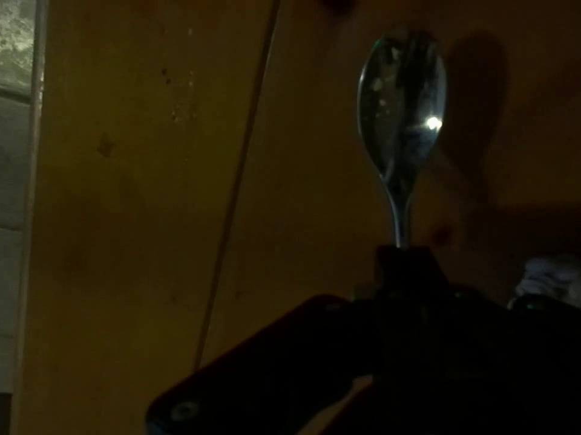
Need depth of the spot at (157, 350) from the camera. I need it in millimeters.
about 226 millimeters
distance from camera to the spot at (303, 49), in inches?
about 7.2 inches
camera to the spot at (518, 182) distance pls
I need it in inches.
about 8.3 inches
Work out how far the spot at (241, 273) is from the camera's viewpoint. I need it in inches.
about 8.5 inches
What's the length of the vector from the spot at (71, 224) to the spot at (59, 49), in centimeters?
about 7.2 centimeters
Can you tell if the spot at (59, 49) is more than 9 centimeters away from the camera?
yes
